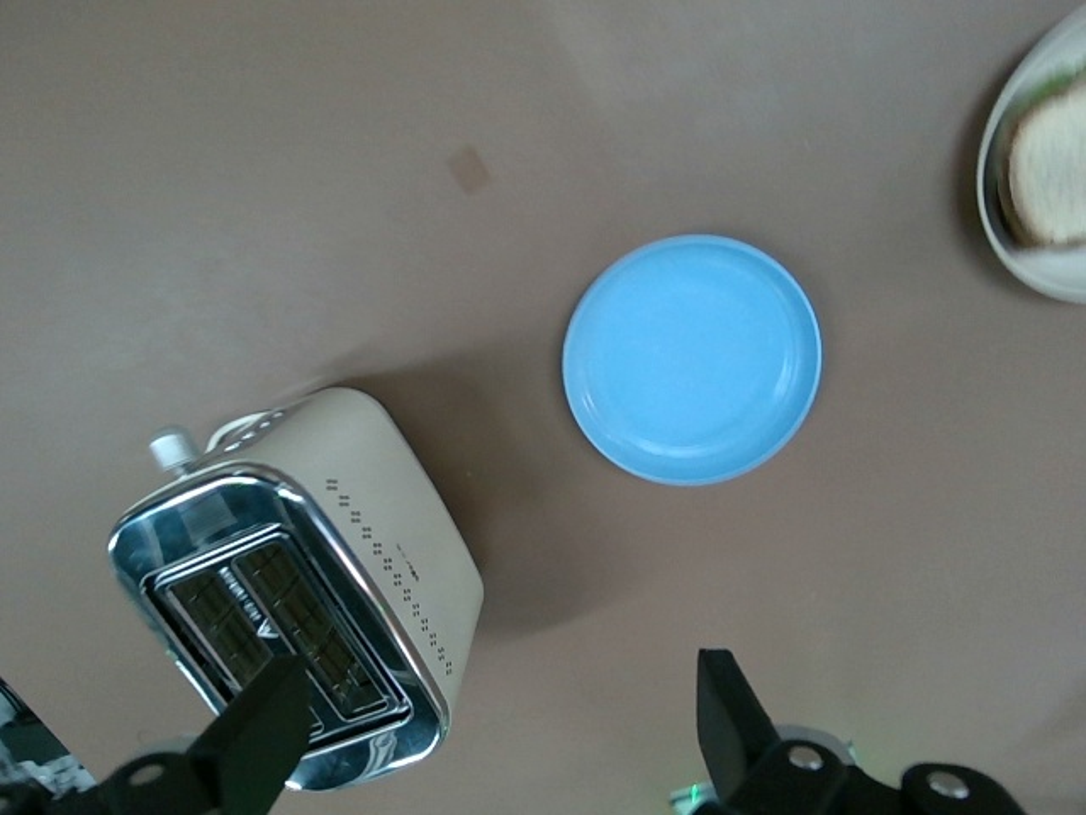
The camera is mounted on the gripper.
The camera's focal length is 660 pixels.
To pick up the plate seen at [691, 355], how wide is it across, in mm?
199
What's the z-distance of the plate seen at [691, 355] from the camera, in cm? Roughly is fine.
52
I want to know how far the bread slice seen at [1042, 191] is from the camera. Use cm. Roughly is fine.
46
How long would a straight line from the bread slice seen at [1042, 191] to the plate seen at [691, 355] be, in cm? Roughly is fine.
27
